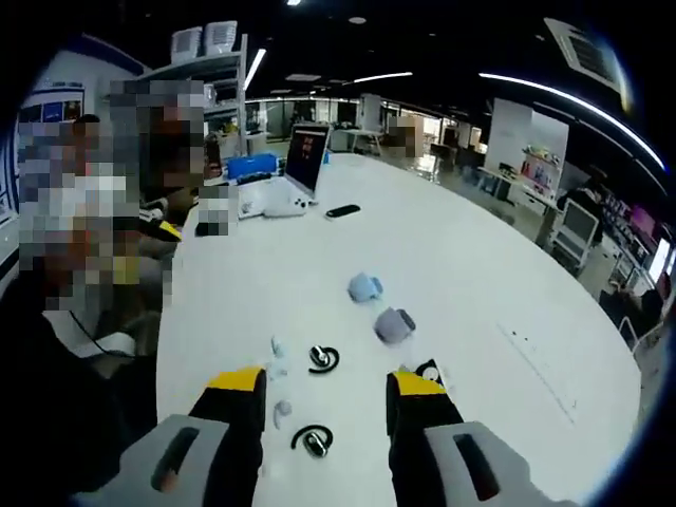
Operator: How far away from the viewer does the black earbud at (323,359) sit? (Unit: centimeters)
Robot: about 27.7cm
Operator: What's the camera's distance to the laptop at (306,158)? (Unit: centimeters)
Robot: about 70.0cm
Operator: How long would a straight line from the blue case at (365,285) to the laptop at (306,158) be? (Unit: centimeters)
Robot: about 53.8cm
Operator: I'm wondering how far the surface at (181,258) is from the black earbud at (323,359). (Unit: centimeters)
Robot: about 42.5cm
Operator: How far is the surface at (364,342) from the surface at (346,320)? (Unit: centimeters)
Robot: about 4.8cm
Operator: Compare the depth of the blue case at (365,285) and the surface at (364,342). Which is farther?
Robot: the blue case at (365,285)
